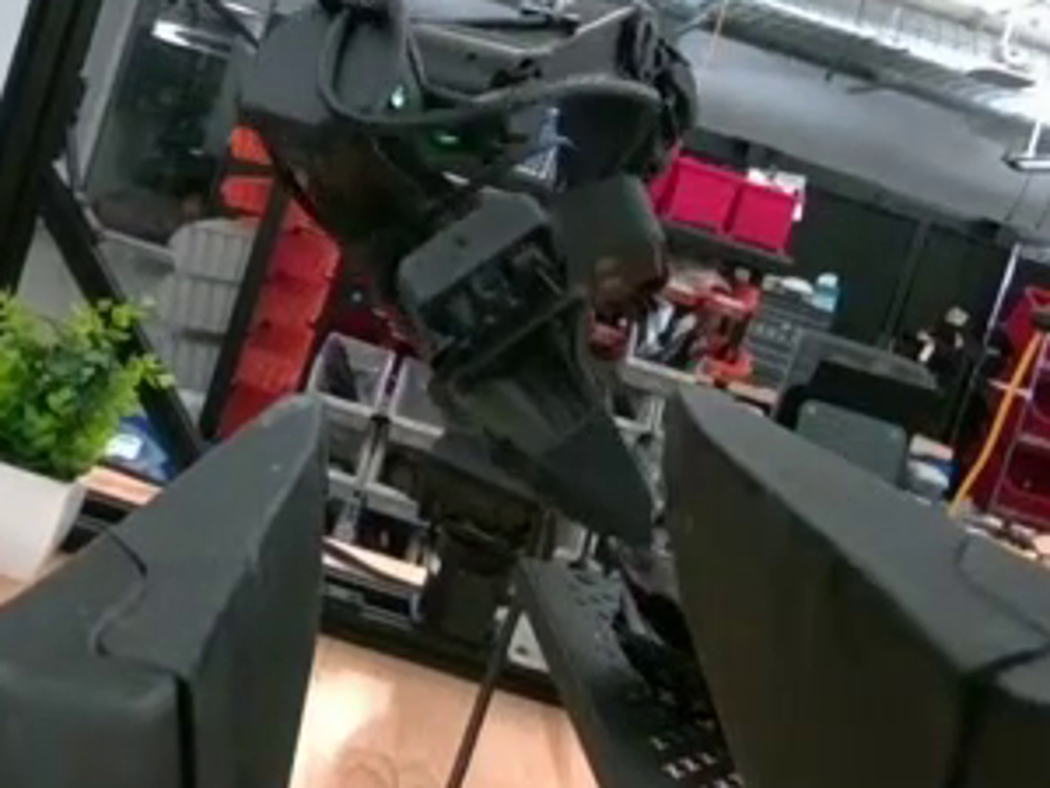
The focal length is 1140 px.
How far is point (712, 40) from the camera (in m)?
4.677
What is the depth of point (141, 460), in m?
0.822
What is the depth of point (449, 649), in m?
0.722
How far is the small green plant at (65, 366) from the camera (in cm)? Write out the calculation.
True span: about 10.4 cm
Edges: (32, 472), (85, 305)
Span in the image = sqrt((85 - 32)^2 + (472 - 305)^2) = 175 px
Distance = focal length * true span / span in the image = 1140 * 10.4 / 175 = 67.7 cm
